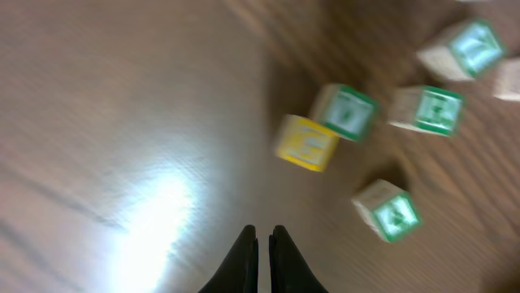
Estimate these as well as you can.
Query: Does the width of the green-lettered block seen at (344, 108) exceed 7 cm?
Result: no
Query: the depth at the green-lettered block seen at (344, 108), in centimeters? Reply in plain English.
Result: From the lens, the green-lettered block seen at (344, 108) is about 17.6 cm away.
